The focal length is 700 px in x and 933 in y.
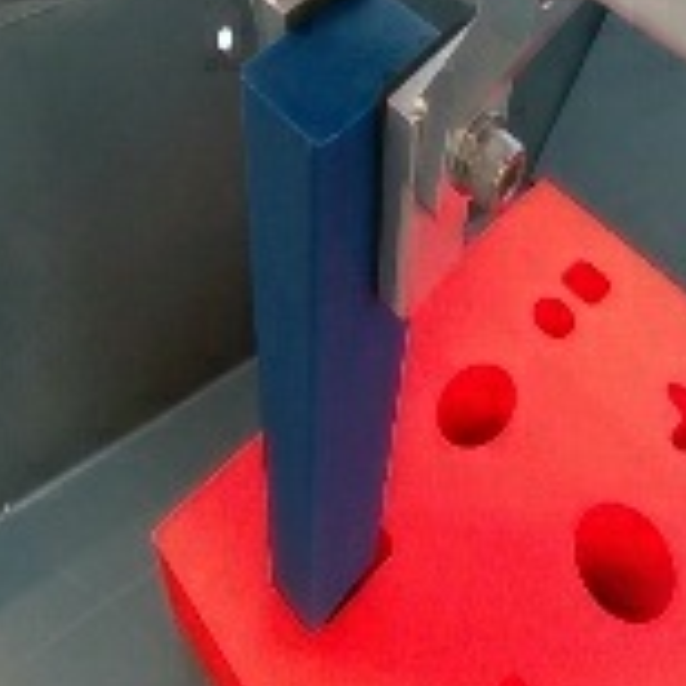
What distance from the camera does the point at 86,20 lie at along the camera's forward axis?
10.00 inches

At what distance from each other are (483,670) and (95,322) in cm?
18.8

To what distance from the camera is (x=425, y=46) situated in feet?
0.437

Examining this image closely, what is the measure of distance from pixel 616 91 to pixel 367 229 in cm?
30.3

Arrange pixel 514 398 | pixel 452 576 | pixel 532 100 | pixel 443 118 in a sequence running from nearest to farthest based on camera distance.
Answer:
pixel 443 118 < pixel 452 576 < pixel 514 398 < pixel 532 100

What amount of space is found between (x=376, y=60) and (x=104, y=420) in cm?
22.3

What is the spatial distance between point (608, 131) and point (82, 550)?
1.045 feet

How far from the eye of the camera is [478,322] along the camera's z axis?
0.298 metres

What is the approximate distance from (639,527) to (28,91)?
0.254 metres

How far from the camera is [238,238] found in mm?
321

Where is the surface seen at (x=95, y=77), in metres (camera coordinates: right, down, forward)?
(-0.094, -0.075, 0.262)

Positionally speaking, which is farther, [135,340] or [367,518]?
[135,340]

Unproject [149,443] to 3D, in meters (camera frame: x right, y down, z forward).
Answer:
(-0.089, 0.035, 0.319)

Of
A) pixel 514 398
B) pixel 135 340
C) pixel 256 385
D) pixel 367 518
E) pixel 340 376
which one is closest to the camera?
pixel 340 376

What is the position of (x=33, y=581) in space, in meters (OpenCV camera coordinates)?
(-0.128, 0.074, 0.283)

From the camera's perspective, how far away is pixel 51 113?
0.845ft

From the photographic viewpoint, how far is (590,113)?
400 mm

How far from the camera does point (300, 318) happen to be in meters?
0.148

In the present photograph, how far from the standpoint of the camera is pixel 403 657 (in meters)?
0.224

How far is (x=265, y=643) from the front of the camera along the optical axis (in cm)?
22.5

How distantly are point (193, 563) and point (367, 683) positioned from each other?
6.7 centimetres

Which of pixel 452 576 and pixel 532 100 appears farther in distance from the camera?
pixel 532 100

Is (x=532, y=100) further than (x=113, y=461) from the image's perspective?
Yes
